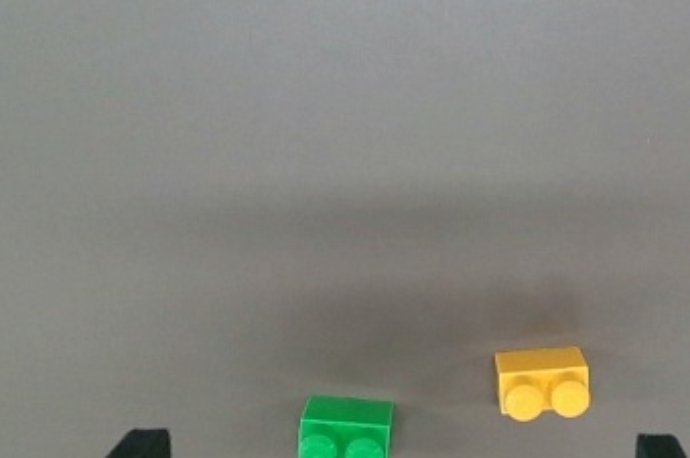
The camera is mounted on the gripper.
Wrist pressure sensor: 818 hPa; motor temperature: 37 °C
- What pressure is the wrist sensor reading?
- The wrist pressure sensor reads 818 hPa.
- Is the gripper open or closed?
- The gripper is open, with its two dark fingertips far apart.
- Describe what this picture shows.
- A green toy brick and a yellow toy brick rest on a plain grey surface, with dark gripper tips at the bottom corners.
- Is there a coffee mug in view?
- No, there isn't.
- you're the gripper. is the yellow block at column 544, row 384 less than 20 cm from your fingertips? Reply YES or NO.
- NO.
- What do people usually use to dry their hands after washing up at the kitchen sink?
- A towel.
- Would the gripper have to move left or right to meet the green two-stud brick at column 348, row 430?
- Left.
